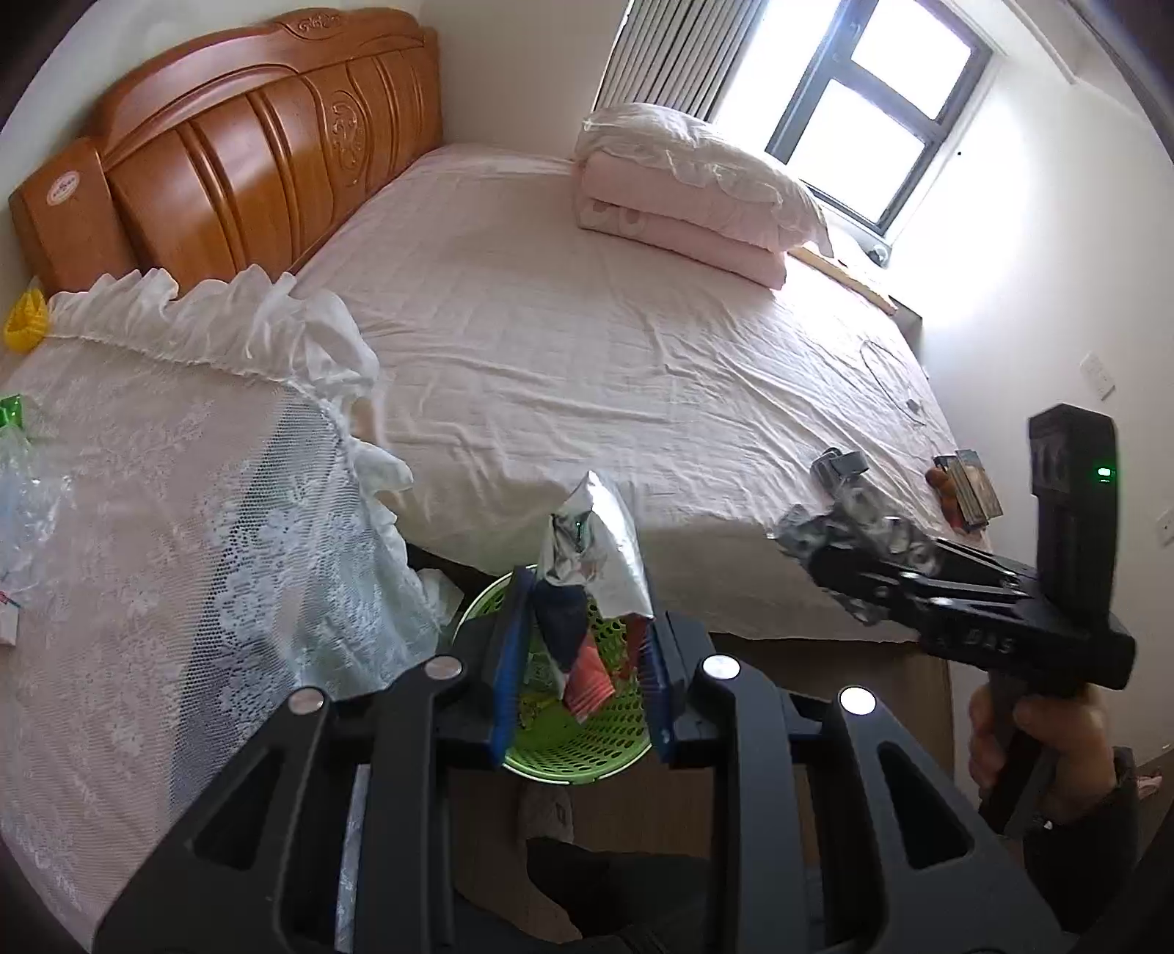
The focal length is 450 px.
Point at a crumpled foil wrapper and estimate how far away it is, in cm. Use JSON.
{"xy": [588, 558], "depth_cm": 10.9}
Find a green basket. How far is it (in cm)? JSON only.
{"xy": [624, 742], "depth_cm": 48.9}
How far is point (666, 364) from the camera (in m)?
0.86
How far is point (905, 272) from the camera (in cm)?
184.5
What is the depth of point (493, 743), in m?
0.06
